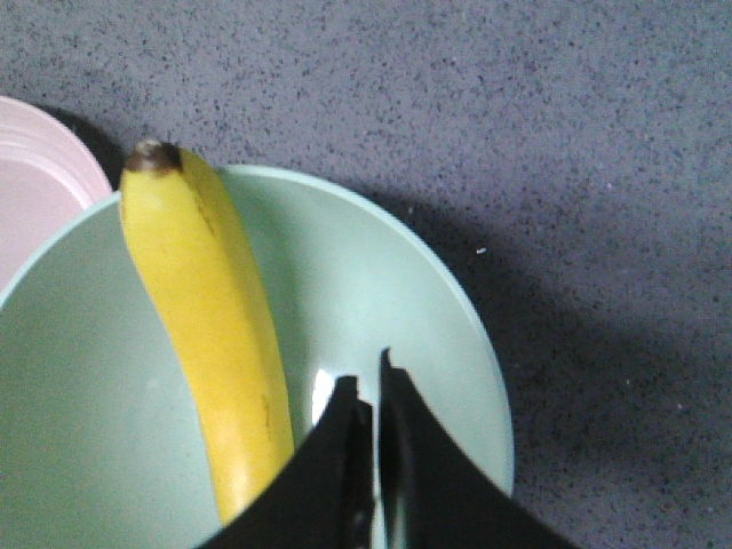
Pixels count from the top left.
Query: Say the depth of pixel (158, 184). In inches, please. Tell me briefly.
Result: 6.9in, roughly.
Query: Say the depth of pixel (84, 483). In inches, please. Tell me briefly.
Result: 9.5in, roughly.
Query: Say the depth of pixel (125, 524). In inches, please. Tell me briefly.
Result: 9.6in, roughly.
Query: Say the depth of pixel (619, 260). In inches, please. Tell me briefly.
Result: 11.0in, roughly.
